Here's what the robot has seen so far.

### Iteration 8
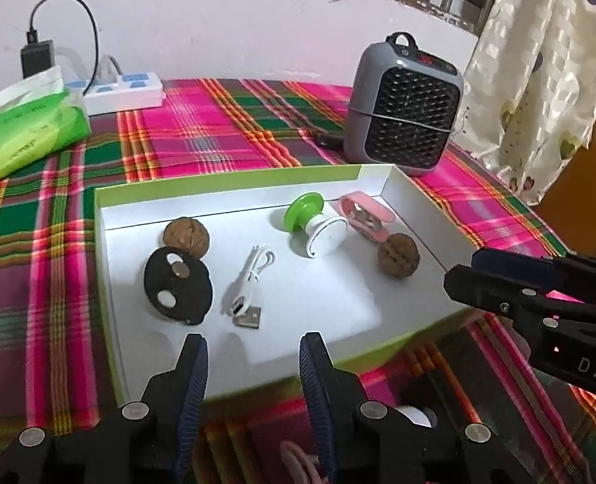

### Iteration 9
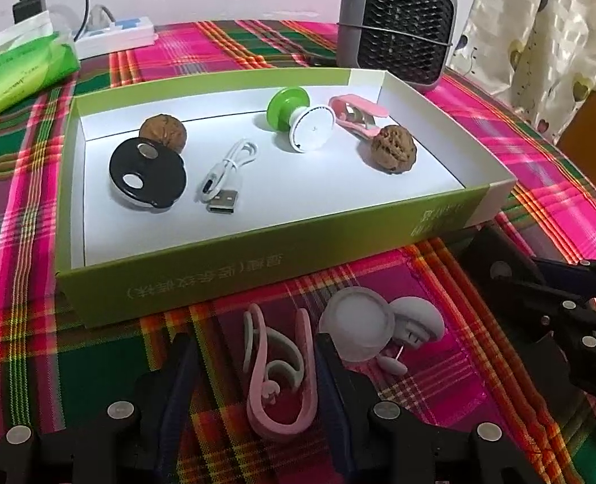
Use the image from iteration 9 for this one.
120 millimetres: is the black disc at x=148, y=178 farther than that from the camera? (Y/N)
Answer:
Y
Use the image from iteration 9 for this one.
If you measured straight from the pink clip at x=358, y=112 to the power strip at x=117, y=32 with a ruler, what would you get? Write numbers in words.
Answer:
Three hundred three millimetres
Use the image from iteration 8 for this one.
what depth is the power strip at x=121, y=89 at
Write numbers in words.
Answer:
Three hundred forty-one millimetres
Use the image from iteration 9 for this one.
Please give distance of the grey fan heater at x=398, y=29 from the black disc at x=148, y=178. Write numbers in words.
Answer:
Two hundred sixty-five millimetres
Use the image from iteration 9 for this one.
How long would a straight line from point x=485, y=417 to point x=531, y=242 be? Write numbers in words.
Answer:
One hundred forty millimetres
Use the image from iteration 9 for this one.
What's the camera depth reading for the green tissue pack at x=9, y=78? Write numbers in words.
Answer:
Two hundred eight millimetres
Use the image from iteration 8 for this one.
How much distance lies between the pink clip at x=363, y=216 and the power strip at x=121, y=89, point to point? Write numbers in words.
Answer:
Three hundred four millimetres
